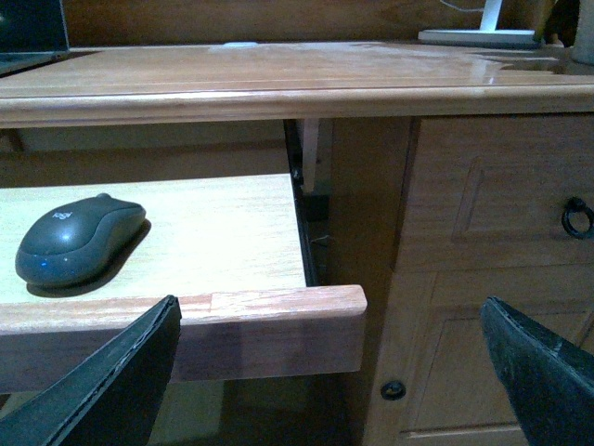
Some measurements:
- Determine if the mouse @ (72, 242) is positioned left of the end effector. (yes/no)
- Yes.
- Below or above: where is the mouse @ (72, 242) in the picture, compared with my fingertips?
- Above.
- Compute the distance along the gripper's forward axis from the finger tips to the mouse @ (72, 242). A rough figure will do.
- 4 inches.
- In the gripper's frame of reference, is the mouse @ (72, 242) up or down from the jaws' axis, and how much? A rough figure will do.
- 2 inches down.
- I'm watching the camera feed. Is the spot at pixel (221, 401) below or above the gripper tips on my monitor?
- Below.
